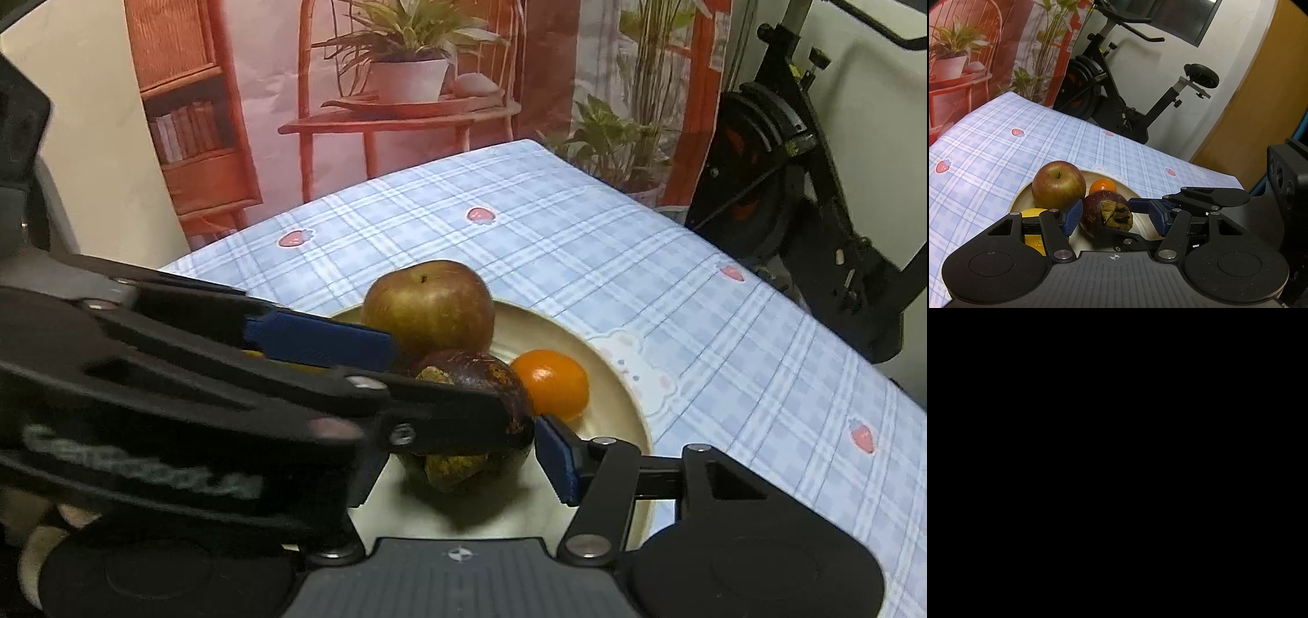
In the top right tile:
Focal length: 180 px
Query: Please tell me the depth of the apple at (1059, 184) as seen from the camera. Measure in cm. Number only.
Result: 16.5
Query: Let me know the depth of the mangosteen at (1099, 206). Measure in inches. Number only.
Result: 6.5
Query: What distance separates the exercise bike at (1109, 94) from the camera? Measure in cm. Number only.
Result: 107.1
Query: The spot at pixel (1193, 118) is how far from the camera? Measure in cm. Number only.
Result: 115.7
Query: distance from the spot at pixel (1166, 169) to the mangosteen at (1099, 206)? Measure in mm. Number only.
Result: 278
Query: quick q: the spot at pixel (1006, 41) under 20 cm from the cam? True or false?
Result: false
